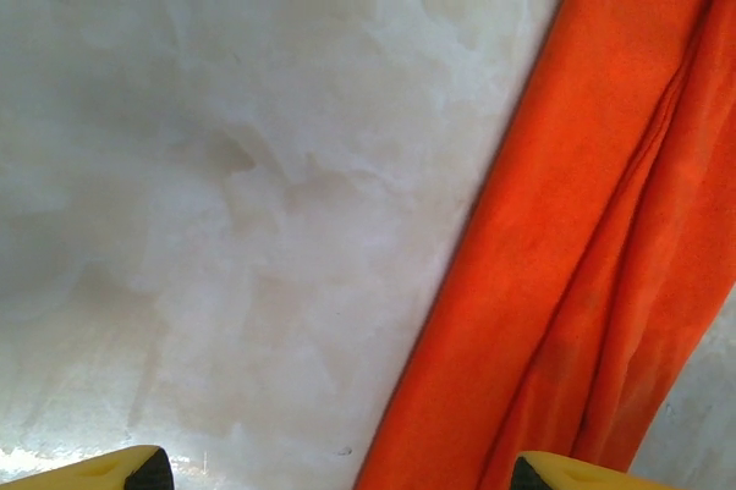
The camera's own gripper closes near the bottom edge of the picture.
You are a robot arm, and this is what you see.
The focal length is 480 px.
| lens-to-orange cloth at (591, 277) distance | 211 millimeters |
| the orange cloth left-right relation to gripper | right |
